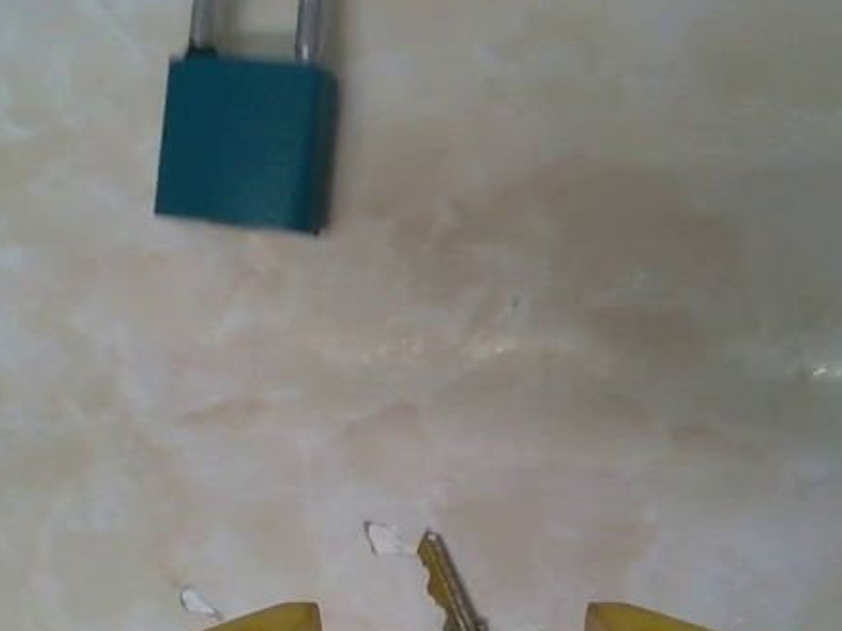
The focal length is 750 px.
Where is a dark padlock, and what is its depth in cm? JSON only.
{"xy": [250, 124], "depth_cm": 15.4}
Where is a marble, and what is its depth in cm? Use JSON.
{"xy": [669, 311], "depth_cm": 14.7}
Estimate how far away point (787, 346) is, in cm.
14.2
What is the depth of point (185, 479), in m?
0.177
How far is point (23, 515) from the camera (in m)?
0.190
